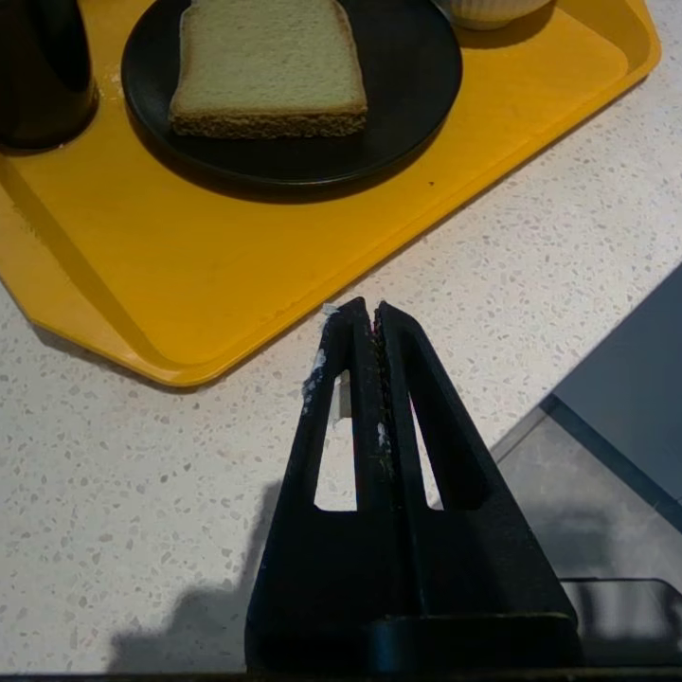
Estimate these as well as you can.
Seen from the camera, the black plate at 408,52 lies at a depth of 37.5 centimetres.
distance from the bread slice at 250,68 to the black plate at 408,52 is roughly 10.0 centimetres
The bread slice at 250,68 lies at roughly 35.3 centimetres from the camera.
